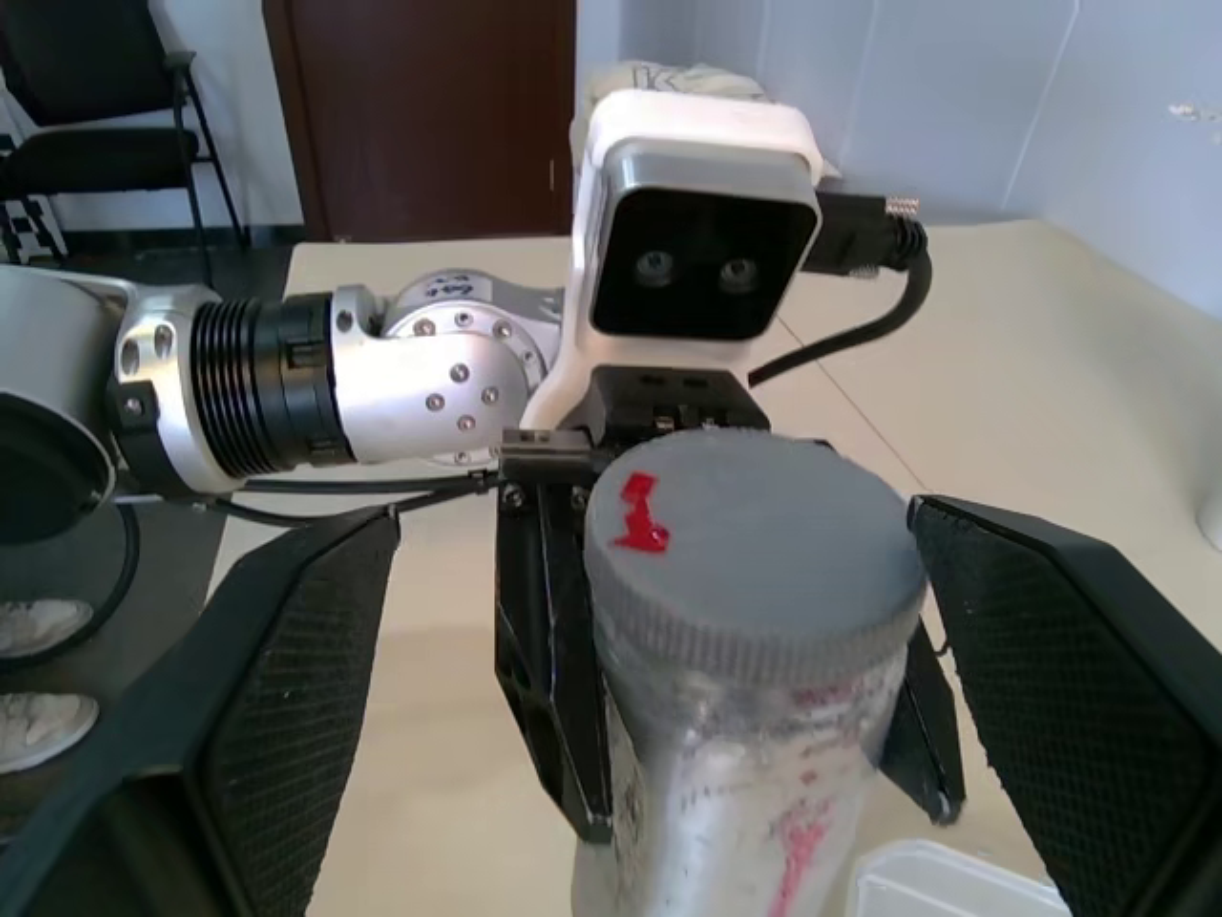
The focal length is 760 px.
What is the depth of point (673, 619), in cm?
8.9
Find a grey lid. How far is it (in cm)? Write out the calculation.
Location: (787, 581)
Edge pixels: (585, 557), (919, 557)
Size in the image = 919 - 585 = 334 px
Real size ≈ 4.5 cm
Distance = focal length × real size / size in the image = 760 × 4.5 / 334 = 10.2 cm
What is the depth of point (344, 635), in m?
0.083
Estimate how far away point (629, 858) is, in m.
0.113
